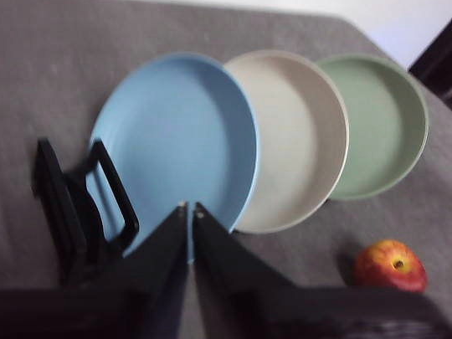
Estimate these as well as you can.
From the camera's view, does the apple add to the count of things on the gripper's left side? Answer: No.
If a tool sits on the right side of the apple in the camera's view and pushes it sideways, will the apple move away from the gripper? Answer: No.
